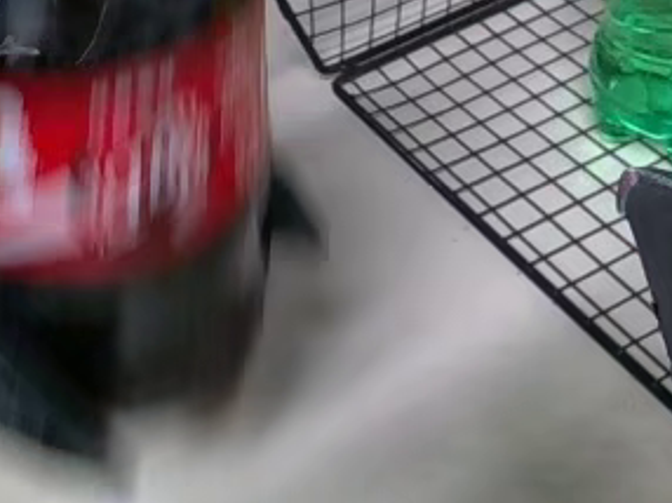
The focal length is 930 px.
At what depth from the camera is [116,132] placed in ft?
0.418

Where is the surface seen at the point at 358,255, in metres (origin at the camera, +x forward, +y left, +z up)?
(0.293, -0.006, -0.001)

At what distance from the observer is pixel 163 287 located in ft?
0.494

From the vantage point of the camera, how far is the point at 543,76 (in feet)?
1.133

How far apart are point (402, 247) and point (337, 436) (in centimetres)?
6.9

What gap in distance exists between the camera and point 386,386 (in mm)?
259

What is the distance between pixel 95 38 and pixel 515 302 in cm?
18.3

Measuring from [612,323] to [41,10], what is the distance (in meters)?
0.196

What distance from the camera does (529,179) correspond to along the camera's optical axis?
30.9 cm

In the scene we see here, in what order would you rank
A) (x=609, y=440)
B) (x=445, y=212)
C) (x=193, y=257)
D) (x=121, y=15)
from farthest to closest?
(x=445, y=212) → (x=609, y=440) → (x=193, y=257) → (x=121, y=15)

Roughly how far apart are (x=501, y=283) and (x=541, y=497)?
0.068 m

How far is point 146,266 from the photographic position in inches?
5.71

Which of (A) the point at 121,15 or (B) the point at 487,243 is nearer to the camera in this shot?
(A) the point at 121,15

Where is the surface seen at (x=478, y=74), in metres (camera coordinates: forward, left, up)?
(0.350, -0.053, 0.067)

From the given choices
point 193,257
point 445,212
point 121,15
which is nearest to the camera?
point 121,15

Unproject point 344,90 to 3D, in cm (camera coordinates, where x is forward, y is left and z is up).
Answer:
(34.8, -0.3, 6.1)

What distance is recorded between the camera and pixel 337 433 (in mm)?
251

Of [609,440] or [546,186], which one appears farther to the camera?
[546,186]

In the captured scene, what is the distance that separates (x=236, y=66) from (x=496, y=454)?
0.142 m

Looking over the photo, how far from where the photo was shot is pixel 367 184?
315 mm

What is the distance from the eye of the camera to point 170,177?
5.38 inches

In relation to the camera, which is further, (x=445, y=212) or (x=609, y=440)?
(x=445, y=212)
